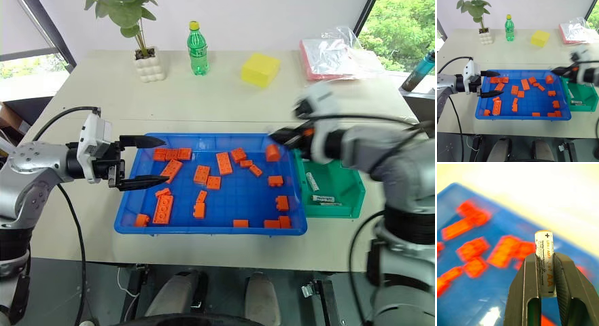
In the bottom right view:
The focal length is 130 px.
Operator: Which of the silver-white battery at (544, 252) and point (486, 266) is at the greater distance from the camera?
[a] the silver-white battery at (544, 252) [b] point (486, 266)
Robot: [b]
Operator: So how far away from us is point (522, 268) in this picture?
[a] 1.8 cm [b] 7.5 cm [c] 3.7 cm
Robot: [b]
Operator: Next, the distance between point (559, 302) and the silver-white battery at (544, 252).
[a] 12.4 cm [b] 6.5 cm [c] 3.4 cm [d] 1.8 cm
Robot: [c]
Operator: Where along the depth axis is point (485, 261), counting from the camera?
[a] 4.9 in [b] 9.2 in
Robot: [b]
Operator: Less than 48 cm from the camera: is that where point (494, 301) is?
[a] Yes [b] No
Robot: [a]
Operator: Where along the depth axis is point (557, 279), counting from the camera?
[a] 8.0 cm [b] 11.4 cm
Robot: [a]
